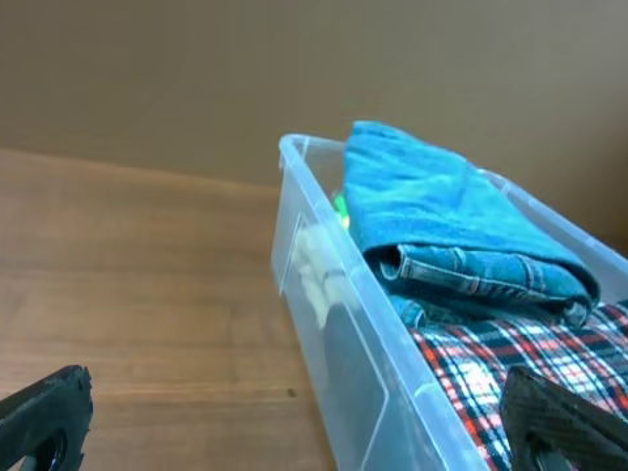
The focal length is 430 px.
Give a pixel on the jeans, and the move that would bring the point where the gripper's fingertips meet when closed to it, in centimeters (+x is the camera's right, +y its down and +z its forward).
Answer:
[442, 215], offset (11.2, -5.1, 26.4)

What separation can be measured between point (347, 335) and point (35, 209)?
1.191 feet

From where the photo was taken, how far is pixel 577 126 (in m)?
0.710

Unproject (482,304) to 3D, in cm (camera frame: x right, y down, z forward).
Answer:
(11.7, 4.8, 29.8)

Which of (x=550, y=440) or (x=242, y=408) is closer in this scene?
(x=550, y=440)

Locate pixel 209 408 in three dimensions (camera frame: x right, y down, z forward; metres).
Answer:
(-0.071, 0.118, 0.285)

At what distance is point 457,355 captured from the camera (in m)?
0.235

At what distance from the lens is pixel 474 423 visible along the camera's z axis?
207 mm

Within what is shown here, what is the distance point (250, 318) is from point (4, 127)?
0.413m

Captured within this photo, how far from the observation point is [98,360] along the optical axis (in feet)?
0.960

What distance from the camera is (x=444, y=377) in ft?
0.727

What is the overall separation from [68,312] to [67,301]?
13mm

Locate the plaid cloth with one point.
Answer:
[535,366]

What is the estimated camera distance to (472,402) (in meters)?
0.216

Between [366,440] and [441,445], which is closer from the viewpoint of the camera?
[441,445]

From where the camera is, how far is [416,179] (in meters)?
0.399

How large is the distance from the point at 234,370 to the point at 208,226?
0.709 feet

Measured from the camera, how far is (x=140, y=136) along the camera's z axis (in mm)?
556

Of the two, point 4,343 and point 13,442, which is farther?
point 4,343
